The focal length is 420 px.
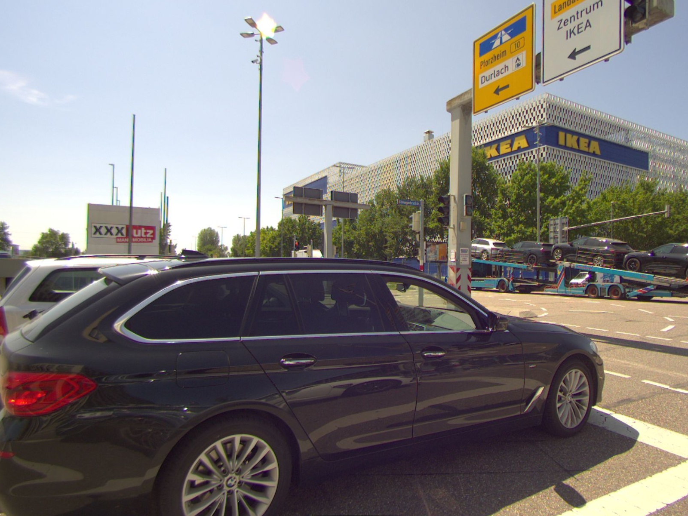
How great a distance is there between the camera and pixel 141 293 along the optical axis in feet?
7.23

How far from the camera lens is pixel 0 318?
164 inches

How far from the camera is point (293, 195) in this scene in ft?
89.7

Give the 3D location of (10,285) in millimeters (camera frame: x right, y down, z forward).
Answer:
(-3295, 265, 4296)

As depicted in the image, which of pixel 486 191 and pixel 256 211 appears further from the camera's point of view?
pixel 486 191

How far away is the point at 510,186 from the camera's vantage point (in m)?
53.5

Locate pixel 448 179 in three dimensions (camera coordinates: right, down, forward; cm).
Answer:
(285, -203, 1143)

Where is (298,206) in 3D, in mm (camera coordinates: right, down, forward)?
(-2989, -3250, 27976)

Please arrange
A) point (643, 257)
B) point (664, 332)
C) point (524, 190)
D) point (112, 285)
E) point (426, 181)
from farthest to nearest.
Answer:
point (426, 181) → point (524, 190) → point (643, 257) → point (664, 332) → point (112, 285)

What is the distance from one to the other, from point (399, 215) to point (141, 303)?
70.5 m

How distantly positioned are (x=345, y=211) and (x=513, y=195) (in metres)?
31.0

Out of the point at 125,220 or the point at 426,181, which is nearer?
the point at 125,220

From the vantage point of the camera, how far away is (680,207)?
179ft

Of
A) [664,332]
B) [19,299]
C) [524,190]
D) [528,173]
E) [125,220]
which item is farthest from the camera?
[528,173]

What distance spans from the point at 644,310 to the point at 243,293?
1551 cm

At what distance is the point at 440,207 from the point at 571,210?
1799 inches

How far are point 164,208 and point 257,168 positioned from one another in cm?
3418

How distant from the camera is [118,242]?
3359 cm

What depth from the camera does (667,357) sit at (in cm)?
654

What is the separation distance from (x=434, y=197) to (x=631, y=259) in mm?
46281

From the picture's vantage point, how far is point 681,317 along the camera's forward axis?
11.8 meters

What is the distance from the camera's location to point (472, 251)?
3391 cm

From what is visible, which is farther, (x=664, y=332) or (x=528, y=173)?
(x=528, y=173)
